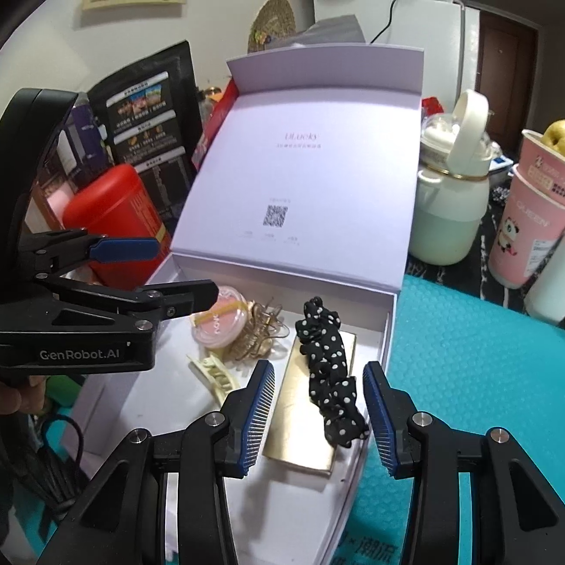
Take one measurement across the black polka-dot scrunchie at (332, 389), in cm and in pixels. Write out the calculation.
True span ≈ 2.3 cm
Edges: (310, 378), (349, 367)
Apparent span = √((349 - 310)² + (378 - 367)²) = 41 px
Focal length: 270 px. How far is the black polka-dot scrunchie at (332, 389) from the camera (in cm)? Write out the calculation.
Depth = focal length · true span / apparent span = 270 · 2.3 / 41 = 15.1 cm
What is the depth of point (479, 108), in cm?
14.7
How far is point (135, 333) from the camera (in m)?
0.079
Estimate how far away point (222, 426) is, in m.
0.073
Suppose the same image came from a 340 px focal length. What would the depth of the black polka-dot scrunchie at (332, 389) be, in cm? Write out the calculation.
Depth = focal length · true span / apparent span = 340 · 2.3 / 41 = 19.1 cm
